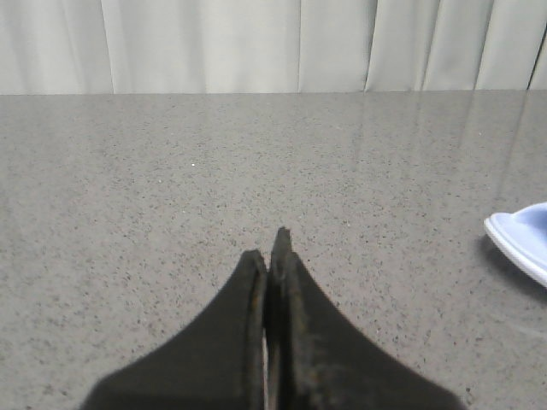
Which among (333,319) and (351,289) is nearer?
(333,319)

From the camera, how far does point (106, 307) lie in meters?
0.29

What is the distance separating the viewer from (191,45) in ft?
2.30

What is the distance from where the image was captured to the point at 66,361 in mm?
257

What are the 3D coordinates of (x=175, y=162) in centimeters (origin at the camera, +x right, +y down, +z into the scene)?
(-11.8, -2.8, 50.0)

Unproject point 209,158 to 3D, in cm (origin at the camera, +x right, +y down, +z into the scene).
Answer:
(-7.9, -3.4, 51.2)

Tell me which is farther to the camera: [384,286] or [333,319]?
[384,286]

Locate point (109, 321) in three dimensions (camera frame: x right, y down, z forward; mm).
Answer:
(-111, 92, 285)

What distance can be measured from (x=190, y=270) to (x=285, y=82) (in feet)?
1.58

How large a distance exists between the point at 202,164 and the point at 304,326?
0.43 meters

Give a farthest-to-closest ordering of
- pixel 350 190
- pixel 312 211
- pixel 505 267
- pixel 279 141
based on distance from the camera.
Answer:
pixel 279 141 → pixel 350 190 → pixel 312 211 → pixel 505 267

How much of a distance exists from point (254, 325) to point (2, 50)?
0.80m

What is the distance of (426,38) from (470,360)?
23.06 inches

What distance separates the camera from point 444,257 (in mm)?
341

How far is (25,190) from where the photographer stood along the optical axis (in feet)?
1.45

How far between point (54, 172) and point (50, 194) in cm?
5.5

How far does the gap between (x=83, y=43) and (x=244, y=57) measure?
0.870 ft

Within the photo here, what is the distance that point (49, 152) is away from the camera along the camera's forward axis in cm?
52.9

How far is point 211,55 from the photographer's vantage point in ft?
2.33

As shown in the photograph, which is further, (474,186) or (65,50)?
(65,50)

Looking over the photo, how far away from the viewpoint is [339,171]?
1.573ft

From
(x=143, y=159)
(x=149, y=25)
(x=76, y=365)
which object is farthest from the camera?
(x=149, y=25)

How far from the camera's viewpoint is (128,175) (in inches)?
18.59
